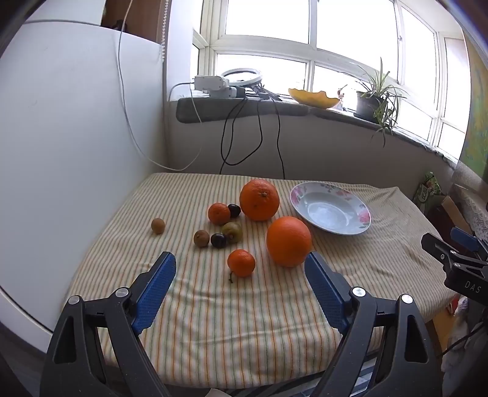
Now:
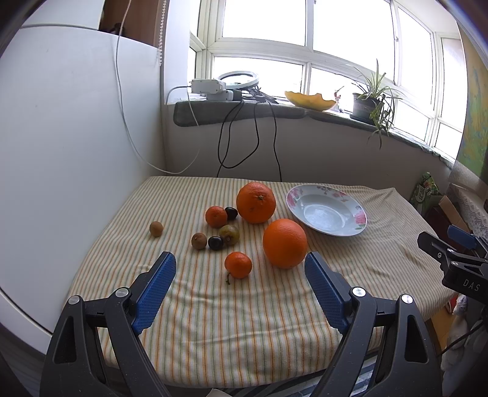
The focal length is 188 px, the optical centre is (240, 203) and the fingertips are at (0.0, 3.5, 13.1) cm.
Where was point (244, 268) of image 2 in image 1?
[247, 266]
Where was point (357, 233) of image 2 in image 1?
[361, 232]
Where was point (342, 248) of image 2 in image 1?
[346, 247]
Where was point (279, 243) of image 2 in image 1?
[282, 241]
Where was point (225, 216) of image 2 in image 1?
[228, 213]
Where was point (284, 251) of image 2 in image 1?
[288, 249]
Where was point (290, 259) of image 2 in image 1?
[294, 258]
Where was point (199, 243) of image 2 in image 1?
[201, 241]
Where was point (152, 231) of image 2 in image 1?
[154, 228]
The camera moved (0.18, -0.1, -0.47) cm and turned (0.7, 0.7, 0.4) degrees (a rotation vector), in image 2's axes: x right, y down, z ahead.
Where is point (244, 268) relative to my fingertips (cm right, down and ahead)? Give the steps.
Match in image 1: (247, 266)
Lens distortion: small
With the camera's turn undone = (247, 266) rotated by (-0.7, -0.7, -0.4) degrees = (245, 268)
Disparity in x = 245 - 244 = 1 px, too small to triangulate
Estimated depth: about 23.5 cm
Right of the camera: about 0.5 cm
Down from the camera: about 8.5 cm
Offset = (right, down, depth) - fingertips = (0.5, 8.5, 23.5) - (0.0, 3.5, 13.1) = (0.5, 5.0, 10.4) cm
If I closed now, would that point be between the fingertips? no
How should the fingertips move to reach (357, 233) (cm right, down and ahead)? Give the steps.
Match in image 1: (361, 232)
Lens distortion: too large to triangulate
Estimated depth: about 28.4 cm
Right of the camera: about 20.9 cm
Down from the camera: about 5.4 cm
Offset = (right, down, depth) - fingertips = (20.9, 5.4, 28.4) - (0.0, 3.5, 13.1) = (20.9, 1.9, 15.3) cm
If I closed now, would that point be between the fingertips? no
